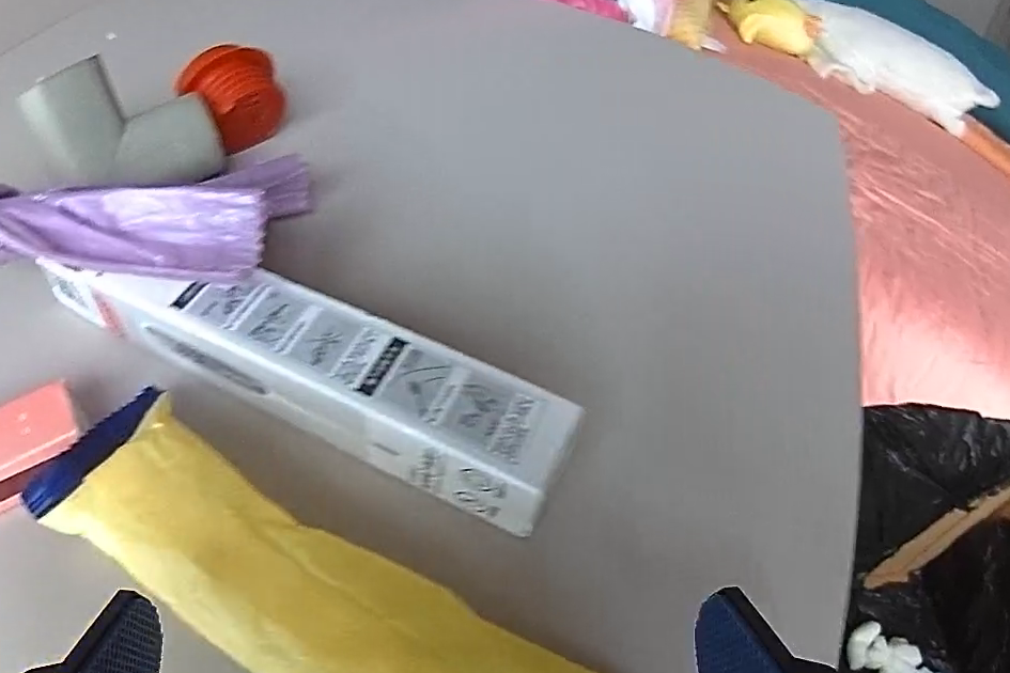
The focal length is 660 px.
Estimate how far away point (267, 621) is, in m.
0.128
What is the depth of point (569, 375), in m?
0.192
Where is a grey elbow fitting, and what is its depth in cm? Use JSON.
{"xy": [119, 123], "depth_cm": 19.4}
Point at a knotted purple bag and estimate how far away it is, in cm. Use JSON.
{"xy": [75, 224], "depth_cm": 14.6}
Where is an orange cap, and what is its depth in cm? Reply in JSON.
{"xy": [231, 85], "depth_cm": 21.3}
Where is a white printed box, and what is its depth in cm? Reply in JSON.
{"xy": [344, 380], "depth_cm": 15.0}
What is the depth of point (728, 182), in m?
0.266
